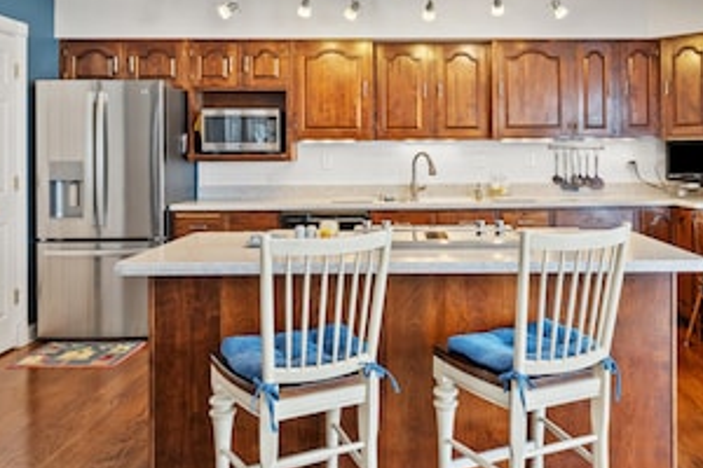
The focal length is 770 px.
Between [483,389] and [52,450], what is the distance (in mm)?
2074

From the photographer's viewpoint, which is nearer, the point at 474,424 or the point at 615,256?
the point at 615,256

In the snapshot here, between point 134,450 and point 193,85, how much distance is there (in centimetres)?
306

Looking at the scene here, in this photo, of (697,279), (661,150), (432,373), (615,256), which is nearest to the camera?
(615,256)

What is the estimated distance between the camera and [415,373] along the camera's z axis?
2.98 meters

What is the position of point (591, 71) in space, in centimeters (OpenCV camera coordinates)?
(185, -125, 567)

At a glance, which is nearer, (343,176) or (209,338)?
(209,338)

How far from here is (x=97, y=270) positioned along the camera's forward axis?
213 inches

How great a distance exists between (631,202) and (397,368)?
10.3 feet

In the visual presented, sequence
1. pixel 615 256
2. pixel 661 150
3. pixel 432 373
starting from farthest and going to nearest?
pixel 661 150, pixel 432 373, pixel 615 256

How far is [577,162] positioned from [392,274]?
3.61m

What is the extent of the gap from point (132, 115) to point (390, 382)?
10.8ft

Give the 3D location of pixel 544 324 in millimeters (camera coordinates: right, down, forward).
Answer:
(677, 309, 2651)

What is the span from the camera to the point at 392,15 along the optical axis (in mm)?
5664

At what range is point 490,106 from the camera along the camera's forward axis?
18.8ft

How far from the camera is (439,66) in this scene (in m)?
5.75

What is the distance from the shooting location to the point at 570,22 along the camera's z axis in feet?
18.5

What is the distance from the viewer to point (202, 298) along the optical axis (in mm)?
3002

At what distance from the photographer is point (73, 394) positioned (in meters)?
4.37

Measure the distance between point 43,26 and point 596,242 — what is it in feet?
15.3

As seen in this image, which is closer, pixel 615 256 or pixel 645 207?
pixel 615 256

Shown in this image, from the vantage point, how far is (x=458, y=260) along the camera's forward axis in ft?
9.18

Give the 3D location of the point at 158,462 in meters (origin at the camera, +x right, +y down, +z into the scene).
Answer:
(-0.71, 0.84, 3.06)
